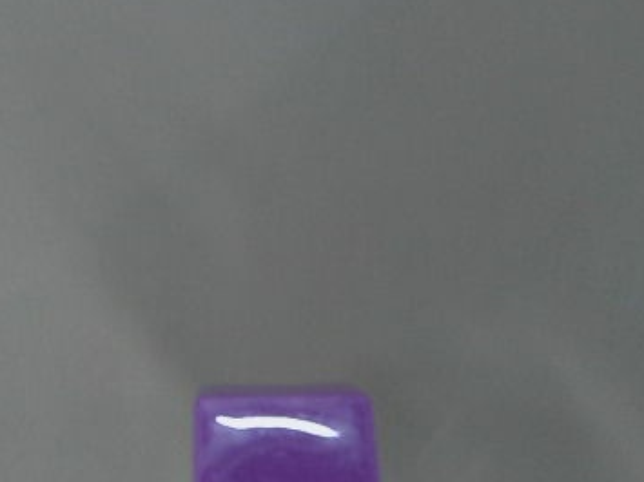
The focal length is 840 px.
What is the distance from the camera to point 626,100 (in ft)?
0.776

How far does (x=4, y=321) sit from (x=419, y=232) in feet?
0.353

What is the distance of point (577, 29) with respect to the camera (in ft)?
0.783

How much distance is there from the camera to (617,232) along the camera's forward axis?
0.751ft

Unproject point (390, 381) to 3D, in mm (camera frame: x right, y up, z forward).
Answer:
(17, -35, 214)

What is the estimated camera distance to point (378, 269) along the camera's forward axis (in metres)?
0.218

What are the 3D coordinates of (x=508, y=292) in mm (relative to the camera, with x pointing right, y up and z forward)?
(47, -13, 222)

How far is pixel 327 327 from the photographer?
214 millimetres

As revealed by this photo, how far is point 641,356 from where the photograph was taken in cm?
22.4

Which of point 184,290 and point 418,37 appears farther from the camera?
point 418,37

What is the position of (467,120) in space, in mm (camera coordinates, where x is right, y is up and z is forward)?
(38, 31, 229)

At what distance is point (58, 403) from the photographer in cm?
20.0

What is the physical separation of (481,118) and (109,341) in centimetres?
11.3

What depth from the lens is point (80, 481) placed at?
0.199 m

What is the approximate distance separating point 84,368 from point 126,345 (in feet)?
0.039

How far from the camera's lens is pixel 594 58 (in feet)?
0.780

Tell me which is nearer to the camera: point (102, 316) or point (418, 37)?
point (102, 316)

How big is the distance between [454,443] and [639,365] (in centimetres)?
5.2

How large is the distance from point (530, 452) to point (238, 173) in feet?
0.334

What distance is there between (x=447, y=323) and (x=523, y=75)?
0.070 metres
